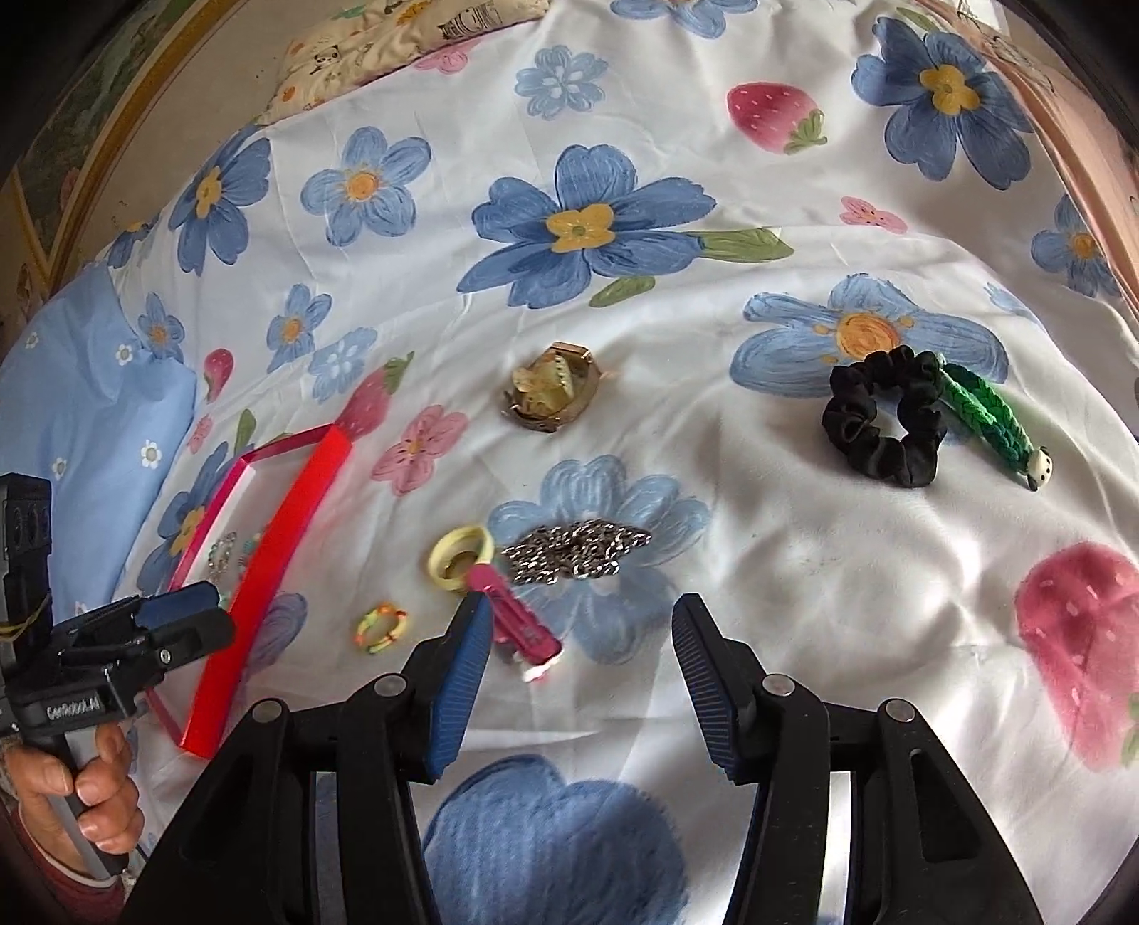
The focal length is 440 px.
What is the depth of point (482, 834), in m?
0.107
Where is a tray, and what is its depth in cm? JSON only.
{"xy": [285, 541], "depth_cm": 25.9}
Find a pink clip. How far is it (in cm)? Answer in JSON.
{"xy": [517, 620], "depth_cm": 16.5}
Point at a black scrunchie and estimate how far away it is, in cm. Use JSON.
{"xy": [883, 420], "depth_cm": 15.8}
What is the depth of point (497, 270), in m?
0.416
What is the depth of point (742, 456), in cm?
18.0
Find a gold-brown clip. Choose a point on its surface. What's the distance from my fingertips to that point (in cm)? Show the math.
Where the fingertips would meet: pixel (581, 605), depth: about 12.9 cm
Gold-brown clip: pixel (552, 395), depth: about 24.3 cm
Ahead = object depth - fingertip depth = 24.3 - 12.9 = 11.4 cm
Right of the fingertips: about -1.5 cm
Down from the fingertips: about -8.7 cm
Distance = sqrt(ahead^2 + right^2 + down^2) = sqrt(11.4^2 + (-1.5)^2 + (-8.7)^2) = 14.4 cm
